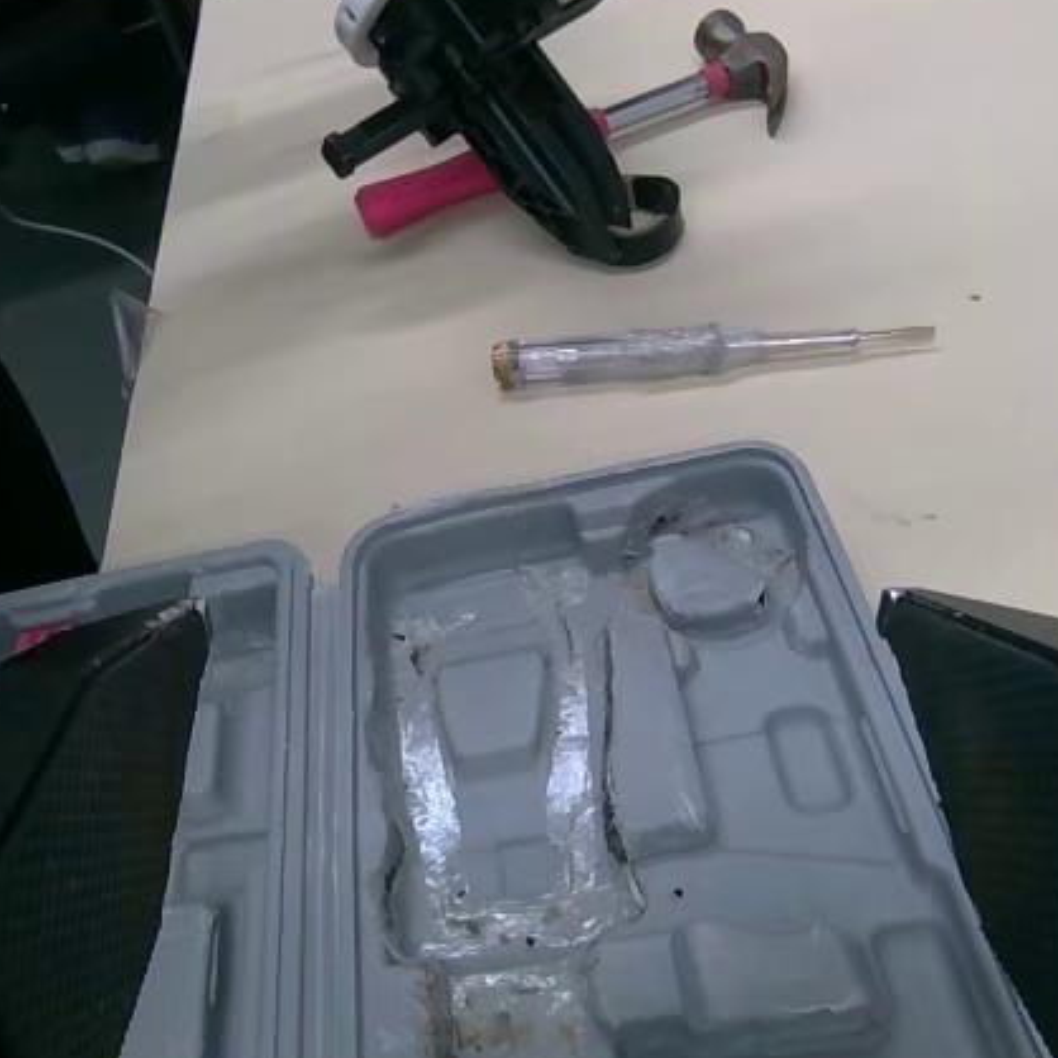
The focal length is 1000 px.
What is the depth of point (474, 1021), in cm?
19.0
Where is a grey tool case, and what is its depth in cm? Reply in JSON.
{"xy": [560, 833], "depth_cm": 21.0}
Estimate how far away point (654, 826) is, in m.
0.202
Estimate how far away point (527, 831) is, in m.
0.212
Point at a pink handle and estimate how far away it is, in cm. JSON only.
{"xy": [398, 201], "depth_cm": 38.0}
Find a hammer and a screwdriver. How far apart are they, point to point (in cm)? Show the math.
Hammer: at (745, 72), depth ~ 37.9 cm
Screwdriver: at (712, 350), depth ~ 29.5 cm
Difference in the image plane ~ 12.8 cm
Depth difference = 37.9 - 29.5 = 8.4 cm
Total distance = sqrt(difference in the image plane**2 + depth difference**2) = sqrt(12.8**2 + 8.4**2) = 15.3 cm
